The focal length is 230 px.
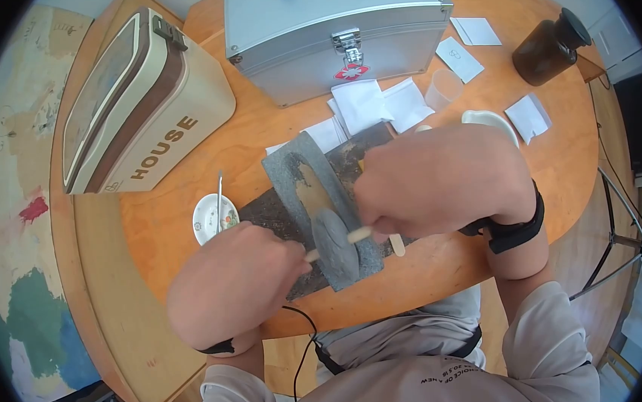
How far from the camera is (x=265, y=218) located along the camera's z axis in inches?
11.89

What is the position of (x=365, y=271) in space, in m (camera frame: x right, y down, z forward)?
(0.046, 0.072, 0.230)

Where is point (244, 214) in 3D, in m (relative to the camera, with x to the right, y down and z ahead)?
(-0.106, 0.018, 0.312)

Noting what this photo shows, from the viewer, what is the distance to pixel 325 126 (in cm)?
31.7

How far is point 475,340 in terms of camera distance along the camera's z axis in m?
0.33

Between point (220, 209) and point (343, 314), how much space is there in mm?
251

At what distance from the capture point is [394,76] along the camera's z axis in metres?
0.29

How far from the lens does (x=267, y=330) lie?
0.34m

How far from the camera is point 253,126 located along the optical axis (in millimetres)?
344

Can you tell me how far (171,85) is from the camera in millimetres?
204

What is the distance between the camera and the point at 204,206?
1.136 ft

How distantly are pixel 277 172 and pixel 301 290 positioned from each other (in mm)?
160

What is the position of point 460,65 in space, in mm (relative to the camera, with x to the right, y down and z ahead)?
(220, -217, 273)

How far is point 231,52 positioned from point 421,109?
0.812 ft

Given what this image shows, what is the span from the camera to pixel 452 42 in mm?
274

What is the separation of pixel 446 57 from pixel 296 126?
10.61 inches

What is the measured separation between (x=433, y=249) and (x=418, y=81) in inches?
9.84
